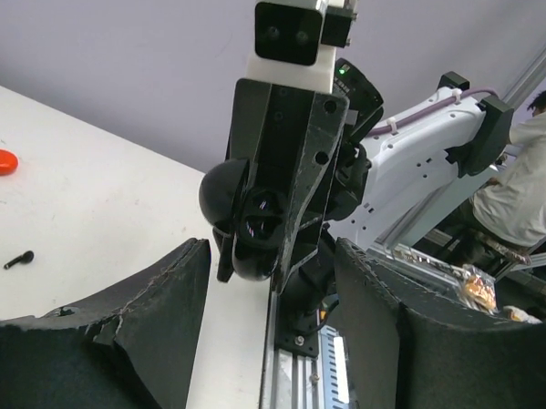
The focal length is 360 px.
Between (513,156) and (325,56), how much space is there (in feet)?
6.29

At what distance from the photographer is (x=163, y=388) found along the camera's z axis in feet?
0.30

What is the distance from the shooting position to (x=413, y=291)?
0.09 m

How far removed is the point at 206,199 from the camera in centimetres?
13.8

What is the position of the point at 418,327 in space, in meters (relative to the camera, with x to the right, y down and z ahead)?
(0.025, 0.021, 0.062)

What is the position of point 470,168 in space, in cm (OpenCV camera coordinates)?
(26.2, -4.7, 47.1)

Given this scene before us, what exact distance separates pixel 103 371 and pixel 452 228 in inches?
92.49

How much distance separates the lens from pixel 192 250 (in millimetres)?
124

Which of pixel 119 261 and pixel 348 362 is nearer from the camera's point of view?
pixel 119 261

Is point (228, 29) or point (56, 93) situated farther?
point (56, 93)

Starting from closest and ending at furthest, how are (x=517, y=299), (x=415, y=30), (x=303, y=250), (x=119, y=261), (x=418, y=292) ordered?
(x=418, y=292), (x=303, y=250), (x=119, y=261), (x=415, y=30), (x=517, y=299)

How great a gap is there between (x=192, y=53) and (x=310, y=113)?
566mm

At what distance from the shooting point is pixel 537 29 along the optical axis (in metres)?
0.63

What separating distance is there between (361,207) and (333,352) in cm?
23.6

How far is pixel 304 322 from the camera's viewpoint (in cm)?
55.7

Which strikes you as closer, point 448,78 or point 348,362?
point 448,78

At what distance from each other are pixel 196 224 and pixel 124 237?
0.13 m

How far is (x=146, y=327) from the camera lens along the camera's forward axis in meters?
0.08

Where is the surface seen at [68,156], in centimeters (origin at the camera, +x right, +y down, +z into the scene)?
(-36.4, -8.6, 62.9)

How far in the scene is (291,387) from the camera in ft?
1.55

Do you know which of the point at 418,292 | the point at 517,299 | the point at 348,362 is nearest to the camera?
the point at 418,292

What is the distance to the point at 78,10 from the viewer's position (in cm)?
65.8

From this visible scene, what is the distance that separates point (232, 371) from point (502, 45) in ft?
2.36
